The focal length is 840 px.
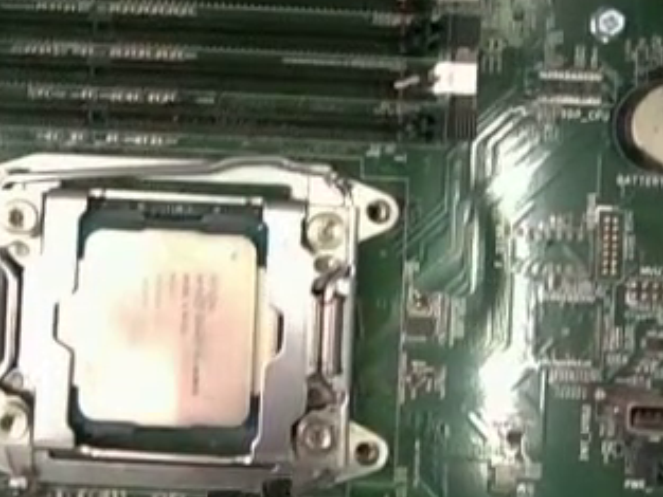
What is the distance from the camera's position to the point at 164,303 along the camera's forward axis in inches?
7.24

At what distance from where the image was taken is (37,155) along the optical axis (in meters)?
0.185

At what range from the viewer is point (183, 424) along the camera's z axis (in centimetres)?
18.6

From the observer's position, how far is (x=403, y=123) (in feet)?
0.632

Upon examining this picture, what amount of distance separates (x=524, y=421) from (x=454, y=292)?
0.034m

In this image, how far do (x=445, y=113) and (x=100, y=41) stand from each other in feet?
0.257

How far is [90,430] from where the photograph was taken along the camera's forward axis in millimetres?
187

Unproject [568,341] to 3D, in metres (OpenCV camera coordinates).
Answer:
(0.054, 0.021, 0.207)

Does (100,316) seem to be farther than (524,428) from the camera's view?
No

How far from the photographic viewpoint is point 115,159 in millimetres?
187

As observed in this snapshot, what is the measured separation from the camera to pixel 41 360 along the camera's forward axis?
182 mm

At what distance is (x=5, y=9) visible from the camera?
0.595 ft

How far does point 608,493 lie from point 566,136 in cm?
8.4

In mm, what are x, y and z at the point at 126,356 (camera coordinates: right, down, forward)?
(-45, 24, 183)

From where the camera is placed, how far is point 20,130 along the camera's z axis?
0.185 meters

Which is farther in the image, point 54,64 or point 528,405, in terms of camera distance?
point 528,405

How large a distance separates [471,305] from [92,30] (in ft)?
0.354

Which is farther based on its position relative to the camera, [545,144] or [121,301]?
[545,144]

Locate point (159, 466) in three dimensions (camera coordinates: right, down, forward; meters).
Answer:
(-0.039, 0.050, 0.191)

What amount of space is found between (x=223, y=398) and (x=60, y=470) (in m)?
0.042

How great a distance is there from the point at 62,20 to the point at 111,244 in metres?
0.053
